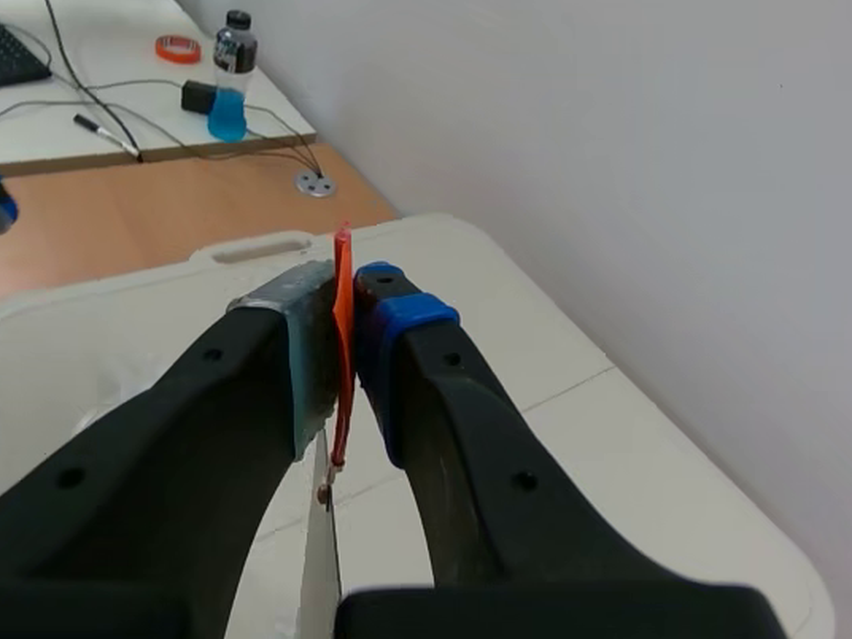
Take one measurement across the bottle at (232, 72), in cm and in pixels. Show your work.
True span: about 22.7 cm
Opposite edges: (223, 140), (241, 11)
Span in pixels = sqrt((241 - 223)^2 + (140 - 11)^2) = 130 px
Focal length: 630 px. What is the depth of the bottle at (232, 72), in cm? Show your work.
Distance = focal length * true span / span in pixels = 630 * 22.7 / 130 = 110.0 cm
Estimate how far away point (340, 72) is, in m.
1.144
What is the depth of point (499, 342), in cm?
62.7
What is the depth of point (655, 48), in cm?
67.6
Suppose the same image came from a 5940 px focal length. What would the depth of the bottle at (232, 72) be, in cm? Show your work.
Distance = focal length * true span / span in pixels = 5940 * 22.7 / 130 = 1037.2 cm
